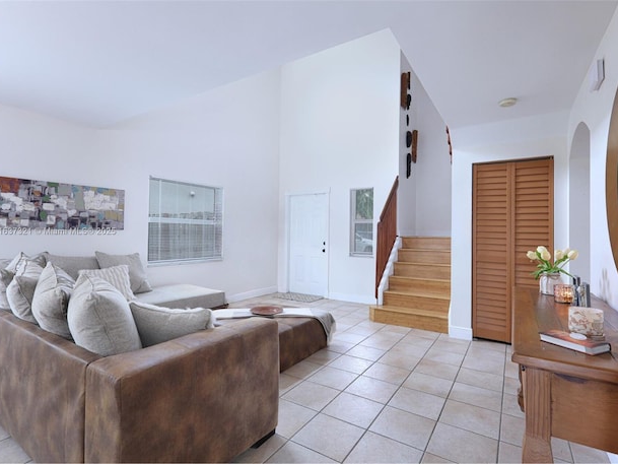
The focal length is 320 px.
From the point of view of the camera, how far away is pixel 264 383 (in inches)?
67.3

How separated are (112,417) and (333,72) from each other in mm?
6100

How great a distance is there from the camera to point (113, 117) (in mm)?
3430

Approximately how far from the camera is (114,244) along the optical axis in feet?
12.9

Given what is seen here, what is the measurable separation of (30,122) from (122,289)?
196cm

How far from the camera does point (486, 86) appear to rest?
2.56 m

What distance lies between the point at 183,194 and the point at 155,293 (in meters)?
1.61

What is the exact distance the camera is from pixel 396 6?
5.44 feet

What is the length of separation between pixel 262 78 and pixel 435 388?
5685 mm

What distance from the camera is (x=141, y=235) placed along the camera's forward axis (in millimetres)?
4218

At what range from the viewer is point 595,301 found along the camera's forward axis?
1801mm

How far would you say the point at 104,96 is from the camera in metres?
2.94

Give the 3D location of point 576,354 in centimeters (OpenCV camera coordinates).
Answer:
(87, 40, 103)

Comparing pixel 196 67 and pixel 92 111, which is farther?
pixel 92 111

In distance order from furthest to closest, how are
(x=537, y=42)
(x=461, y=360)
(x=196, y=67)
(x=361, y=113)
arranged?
1. (x=361, y=113)
2. (x=461, y=360)
3. (x=196, y=67)
4. (x=537, y=42)

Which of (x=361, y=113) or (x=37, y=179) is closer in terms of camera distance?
(x=37, y=179)

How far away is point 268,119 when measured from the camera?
613cm

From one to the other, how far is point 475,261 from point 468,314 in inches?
23.7

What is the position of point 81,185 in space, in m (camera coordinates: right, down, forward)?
(-2.59, -0.53, 3.66)

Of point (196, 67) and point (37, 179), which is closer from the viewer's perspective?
point (196, 67)

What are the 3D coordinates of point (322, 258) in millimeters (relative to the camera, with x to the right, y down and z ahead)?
(244, 486, 5889)

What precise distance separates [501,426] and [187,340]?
6.35 feet

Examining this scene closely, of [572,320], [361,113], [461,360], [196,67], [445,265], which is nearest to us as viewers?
[572,320]
